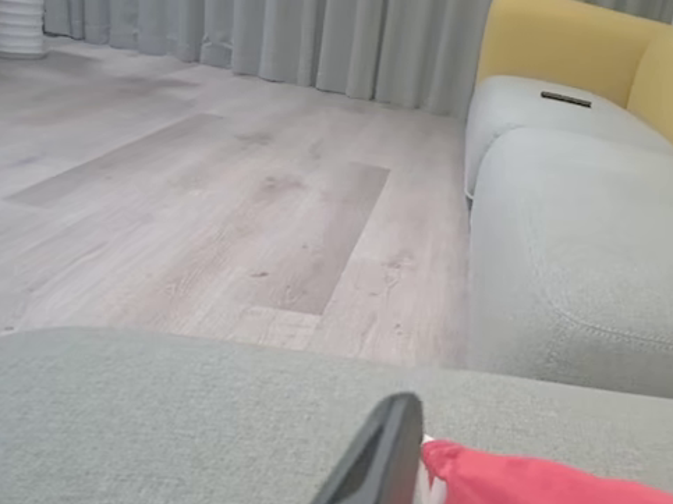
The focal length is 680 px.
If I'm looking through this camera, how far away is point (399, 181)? I'd say 7.6 feet.
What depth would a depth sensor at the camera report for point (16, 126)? Close to 7.5 feet.
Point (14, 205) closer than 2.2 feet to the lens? No
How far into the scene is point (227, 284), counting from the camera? Close to 4.7 feet.
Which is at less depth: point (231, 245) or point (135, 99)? Looks like point (231, 245).
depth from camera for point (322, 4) Estimated at 12.2 feet.
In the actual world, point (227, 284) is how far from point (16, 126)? Roughly 3.8 feet in a straight line.
